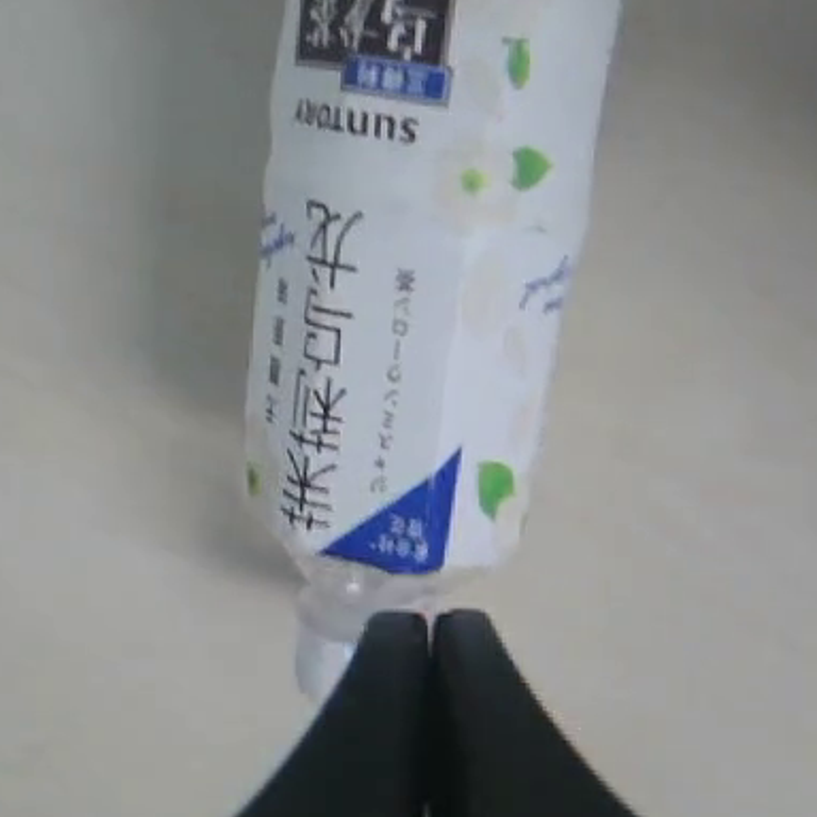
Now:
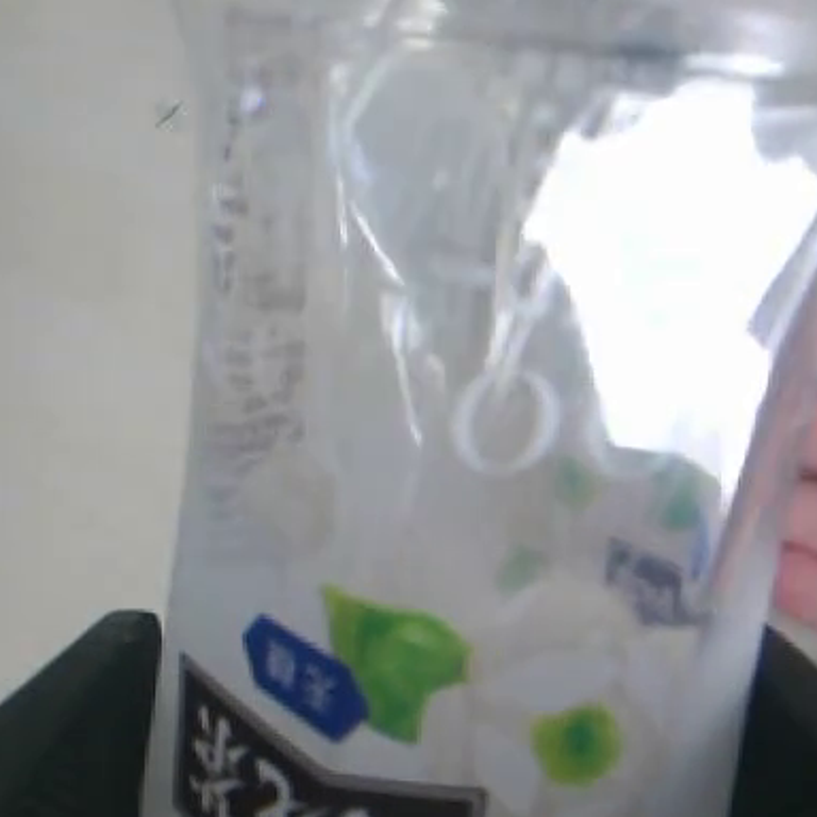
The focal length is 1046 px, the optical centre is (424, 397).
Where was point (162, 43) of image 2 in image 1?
out of view
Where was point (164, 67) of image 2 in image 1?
out of view
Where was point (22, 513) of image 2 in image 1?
[91, 286]
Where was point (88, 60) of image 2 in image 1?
out of view
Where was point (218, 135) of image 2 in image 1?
out of view
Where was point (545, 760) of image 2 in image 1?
moved
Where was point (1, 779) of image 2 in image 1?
on the gripper
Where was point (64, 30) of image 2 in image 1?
out of view
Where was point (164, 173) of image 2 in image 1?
out of view
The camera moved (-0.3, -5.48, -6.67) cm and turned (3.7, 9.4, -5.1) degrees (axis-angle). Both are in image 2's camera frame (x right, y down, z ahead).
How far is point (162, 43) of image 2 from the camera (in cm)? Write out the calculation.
Match in image 1: out of view, so can't triangulate
Depth by eye ≈ 29.2 cm
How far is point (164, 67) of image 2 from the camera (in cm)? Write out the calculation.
Match in image 1: out of view, so can't triangulate
Depth by eye ≈ 29.3 cm
